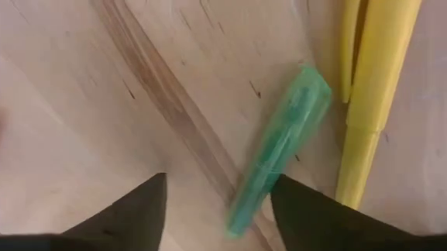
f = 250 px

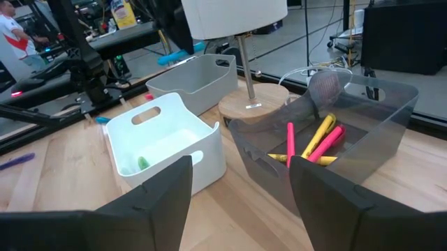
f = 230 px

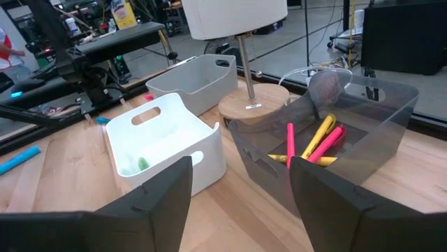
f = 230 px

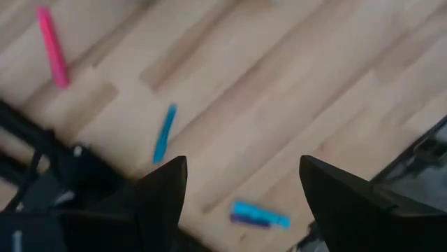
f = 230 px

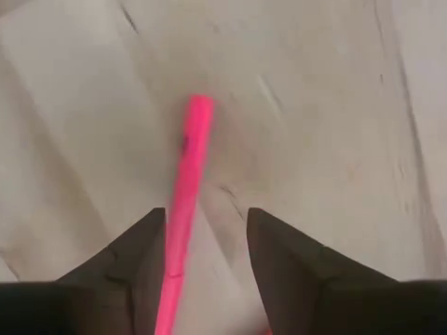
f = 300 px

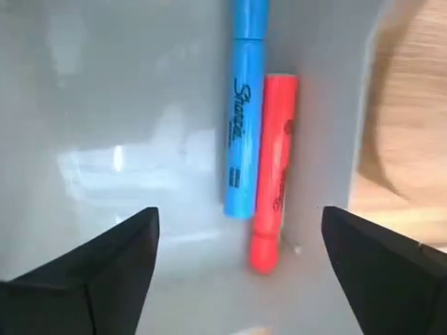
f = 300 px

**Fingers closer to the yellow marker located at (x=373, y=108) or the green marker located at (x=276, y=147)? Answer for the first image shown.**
The green marker

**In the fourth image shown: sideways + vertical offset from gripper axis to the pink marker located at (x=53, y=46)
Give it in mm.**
Left by 208 mm, up by 56 mm

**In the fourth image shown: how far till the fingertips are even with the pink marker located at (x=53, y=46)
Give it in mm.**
About 176 mm

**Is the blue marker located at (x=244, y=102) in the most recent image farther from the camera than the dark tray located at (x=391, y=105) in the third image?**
No

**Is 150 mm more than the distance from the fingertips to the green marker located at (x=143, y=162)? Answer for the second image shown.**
No

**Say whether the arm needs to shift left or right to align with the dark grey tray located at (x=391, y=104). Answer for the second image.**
Right

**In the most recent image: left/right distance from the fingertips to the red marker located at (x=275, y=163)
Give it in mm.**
Right by 21 mm

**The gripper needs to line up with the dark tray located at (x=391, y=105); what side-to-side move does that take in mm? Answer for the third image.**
Right by 207 mm

